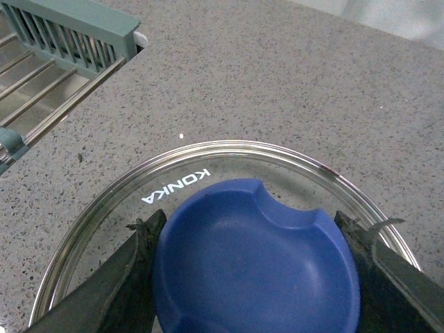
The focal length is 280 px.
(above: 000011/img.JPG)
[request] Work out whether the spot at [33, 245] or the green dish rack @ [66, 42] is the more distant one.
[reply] The more distant is the green dish rack @ [66, 42].
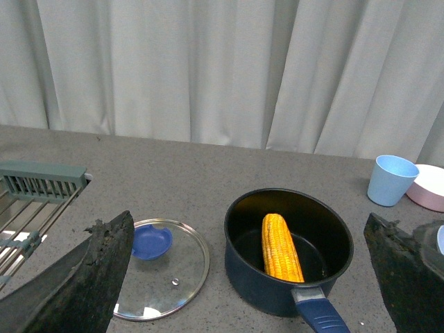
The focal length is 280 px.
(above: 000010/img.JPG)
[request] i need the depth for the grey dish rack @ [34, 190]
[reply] It's roughly 624 millimeters from the lens.
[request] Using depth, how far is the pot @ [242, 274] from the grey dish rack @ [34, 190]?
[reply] roughly 537 millimeters
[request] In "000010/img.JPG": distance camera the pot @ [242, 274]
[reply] The pot @ [242, 274] sits about 341 millimeters away.
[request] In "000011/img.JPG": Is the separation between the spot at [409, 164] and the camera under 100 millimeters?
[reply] Nope
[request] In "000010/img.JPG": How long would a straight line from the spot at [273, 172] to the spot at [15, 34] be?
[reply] Approximately 657 millimeters.
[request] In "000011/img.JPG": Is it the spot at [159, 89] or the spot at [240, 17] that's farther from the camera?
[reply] The spot at [240, 17] is further.
